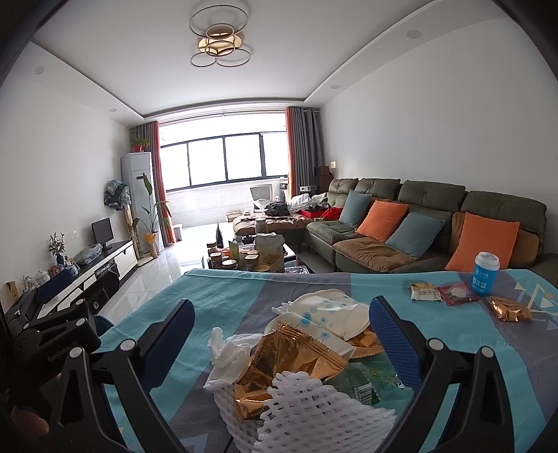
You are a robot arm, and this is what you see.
From the viewpoint of this photo, the point at <161, 88> is six feet away.
The point at <164, 277> sits seven feet from the camera.
The estimated depth of the point at <118, 149> from the camera is eight feet.
The Euclidean distance from the point at <258, 229> to the green packet seen at <362, 386> measures six feet.
In this photo, of the point at <247, 112> and the gold wrapper seen at <296, 358>, the one closer to the camera is the gold wrapper seen at <296, 358>.
From the lens, the point at <375, 225> is about six feet away.
Measured from the camera, the point at <258, 229> is six feet away.
The 3D distance between the gold wrapper seen at <296, 358> and the point at <164, 277> comes to eight feet.
